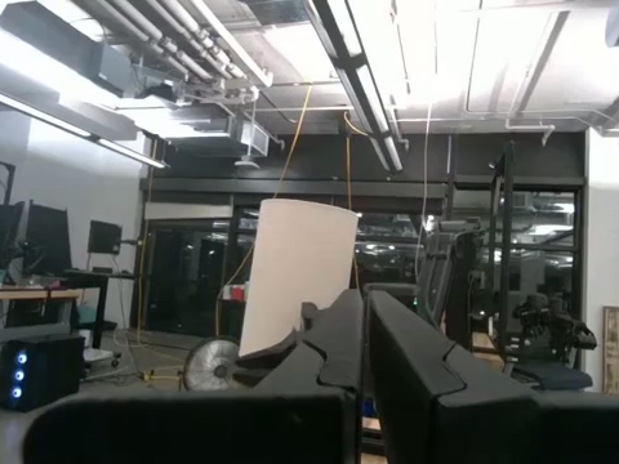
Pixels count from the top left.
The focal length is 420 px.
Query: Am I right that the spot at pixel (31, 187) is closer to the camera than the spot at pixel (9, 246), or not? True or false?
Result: false
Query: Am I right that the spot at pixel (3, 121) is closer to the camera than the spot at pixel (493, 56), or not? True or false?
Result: false
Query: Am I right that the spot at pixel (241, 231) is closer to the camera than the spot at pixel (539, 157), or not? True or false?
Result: false
